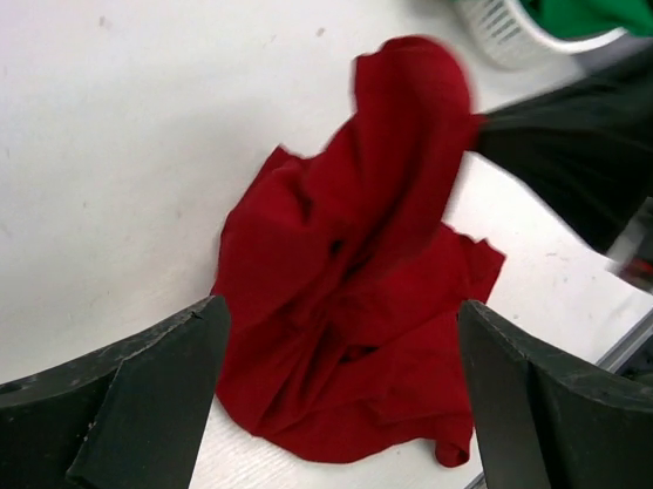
Report fingertip-to-red cloth @ [317, 335] range. (Unit: cm) Number only.
=> 21.9
